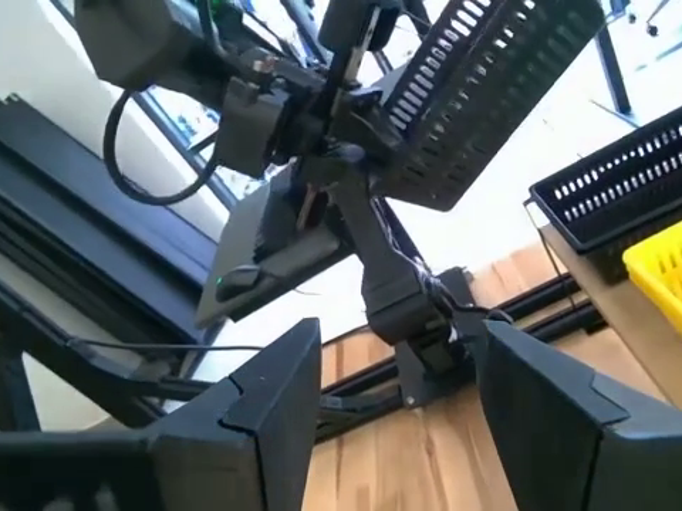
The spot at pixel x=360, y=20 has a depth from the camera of 28 centimeters.
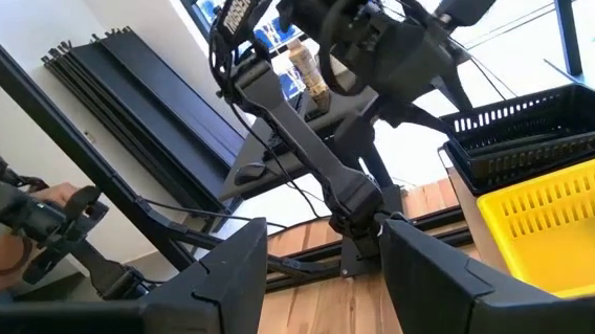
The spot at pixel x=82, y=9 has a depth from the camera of 306 centimeters.
